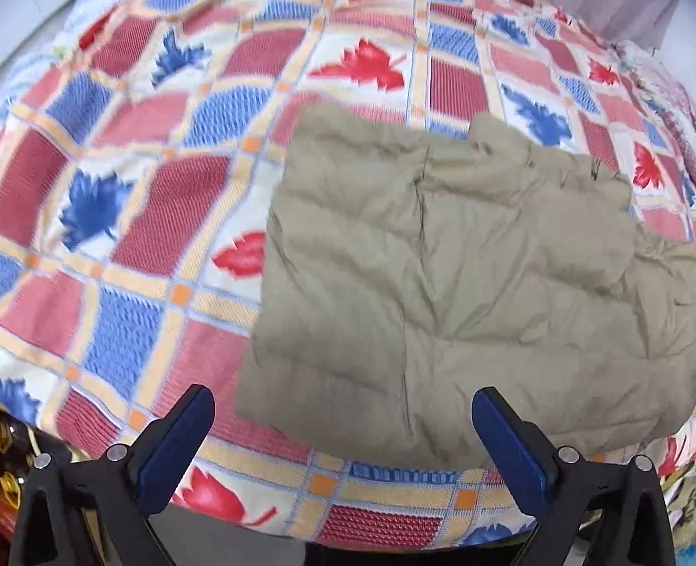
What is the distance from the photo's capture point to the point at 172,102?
1.076 feet

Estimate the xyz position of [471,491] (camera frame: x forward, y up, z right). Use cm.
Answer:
(20.4, -17.6, 10.8)

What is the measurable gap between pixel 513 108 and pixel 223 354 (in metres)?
0.52

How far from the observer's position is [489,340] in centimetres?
22.7

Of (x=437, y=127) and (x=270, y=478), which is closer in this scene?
(x=270, y=478)

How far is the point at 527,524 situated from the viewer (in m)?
0.19

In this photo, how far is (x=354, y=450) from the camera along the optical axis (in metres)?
0.19

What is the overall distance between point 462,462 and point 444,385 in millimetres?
66

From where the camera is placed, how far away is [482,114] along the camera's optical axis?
12.52 inches

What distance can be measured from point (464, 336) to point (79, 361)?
390mm

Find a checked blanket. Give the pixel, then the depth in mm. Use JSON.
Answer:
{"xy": [149, 217], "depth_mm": 282}

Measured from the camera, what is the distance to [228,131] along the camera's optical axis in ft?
1.00

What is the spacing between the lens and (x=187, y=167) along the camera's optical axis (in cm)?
29.7

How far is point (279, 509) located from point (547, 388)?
0.801 feet

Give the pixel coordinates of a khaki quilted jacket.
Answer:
(463, 277)

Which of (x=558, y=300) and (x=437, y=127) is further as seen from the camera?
(x=437, y=127)

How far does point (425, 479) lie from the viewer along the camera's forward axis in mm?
209

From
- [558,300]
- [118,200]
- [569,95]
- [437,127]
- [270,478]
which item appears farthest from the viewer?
[569,95]

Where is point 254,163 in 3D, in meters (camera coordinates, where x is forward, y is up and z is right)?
(0.291, 0.124, -0.095)
